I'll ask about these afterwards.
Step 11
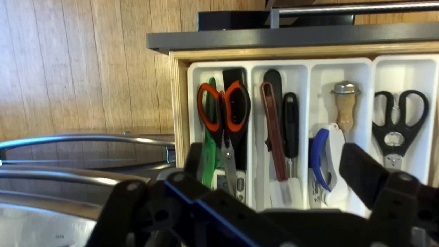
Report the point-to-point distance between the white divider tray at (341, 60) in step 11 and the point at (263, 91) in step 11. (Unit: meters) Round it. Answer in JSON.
{"result_m": 0.12}
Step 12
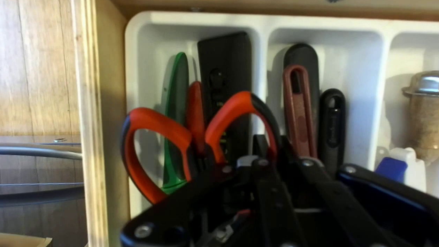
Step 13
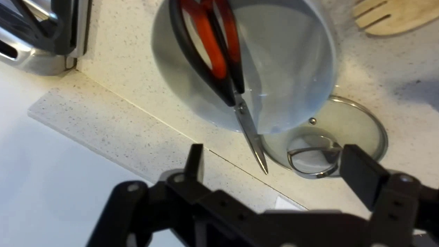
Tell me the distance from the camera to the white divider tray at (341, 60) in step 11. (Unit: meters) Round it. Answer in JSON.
{"result_m": 0.39}
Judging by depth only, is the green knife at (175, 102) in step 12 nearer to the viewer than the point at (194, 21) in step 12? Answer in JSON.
{"result": false}
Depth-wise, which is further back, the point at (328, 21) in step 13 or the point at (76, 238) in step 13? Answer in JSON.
{"result": "point at (76, 238) in step 13"}
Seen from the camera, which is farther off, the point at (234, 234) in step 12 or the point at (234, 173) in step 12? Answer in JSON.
{"result": "point at (234, 173) in step 12"}
